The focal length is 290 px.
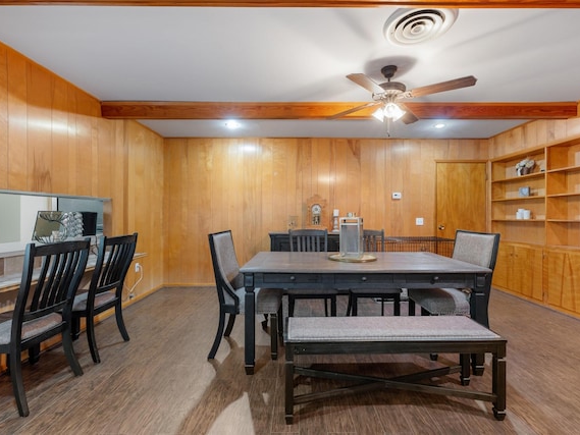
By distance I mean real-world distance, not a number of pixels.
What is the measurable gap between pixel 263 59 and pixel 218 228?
2909 millimetres

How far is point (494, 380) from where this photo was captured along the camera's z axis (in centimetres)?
156

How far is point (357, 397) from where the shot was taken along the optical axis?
1769 mm

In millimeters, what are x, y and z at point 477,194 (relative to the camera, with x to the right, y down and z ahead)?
(3058, -383, 4627)

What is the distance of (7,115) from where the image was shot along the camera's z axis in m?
2.25

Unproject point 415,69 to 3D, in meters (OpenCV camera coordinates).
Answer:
(1.07, -1.26, 2.44)

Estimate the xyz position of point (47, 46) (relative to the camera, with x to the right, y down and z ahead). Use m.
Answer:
(-1.82, -1.29, 2.23)

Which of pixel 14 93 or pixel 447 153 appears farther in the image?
pixel 447 153

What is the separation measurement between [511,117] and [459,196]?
1637 millimetres

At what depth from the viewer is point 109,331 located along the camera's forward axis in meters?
2.85

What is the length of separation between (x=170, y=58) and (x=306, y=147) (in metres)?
2.58

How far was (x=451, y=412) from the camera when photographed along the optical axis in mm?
1630

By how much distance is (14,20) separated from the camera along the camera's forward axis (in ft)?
6.38

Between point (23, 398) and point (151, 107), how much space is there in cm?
278

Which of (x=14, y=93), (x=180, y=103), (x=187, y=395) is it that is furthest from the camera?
(x=180, y=103)

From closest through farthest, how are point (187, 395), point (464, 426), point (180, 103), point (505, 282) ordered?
point (464, 426) < point (187, 395) < point (180, 103) < point (505, 282)

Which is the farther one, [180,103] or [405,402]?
[180,103]

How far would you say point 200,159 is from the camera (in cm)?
468

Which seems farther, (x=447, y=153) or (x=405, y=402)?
(x=447, y=153)

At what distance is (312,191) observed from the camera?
15.3ft

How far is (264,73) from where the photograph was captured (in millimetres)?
2598

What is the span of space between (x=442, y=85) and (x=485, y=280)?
142 cm

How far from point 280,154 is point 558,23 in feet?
11.1
